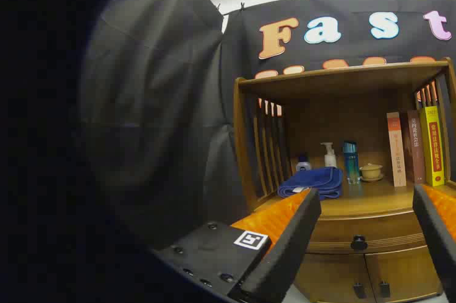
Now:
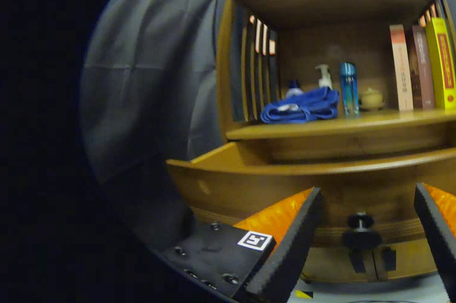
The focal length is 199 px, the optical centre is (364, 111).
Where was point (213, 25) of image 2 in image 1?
[219, 82]
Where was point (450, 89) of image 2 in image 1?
[438, 171]
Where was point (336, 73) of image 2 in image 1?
[339, 150]
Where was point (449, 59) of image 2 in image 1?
[438, 146]
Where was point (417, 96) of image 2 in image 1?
[411, 172]
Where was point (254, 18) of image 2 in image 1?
[261, 100]
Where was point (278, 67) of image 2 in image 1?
[286, 137]
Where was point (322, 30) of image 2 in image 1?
[325, 105]
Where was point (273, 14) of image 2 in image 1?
[279, 96]
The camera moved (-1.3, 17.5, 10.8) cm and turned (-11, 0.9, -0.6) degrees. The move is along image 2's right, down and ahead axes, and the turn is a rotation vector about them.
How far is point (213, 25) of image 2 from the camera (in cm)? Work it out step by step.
Same point in image 1: (219, 82)
Lens distortion: too large to triangulate
Depth by eye ~ 92.9 cm
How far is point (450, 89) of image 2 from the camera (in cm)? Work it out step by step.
Same point in image 1: (438, 171)
Lens distortion: too large to triangulate
Depth by eye ~ 49.7 cm
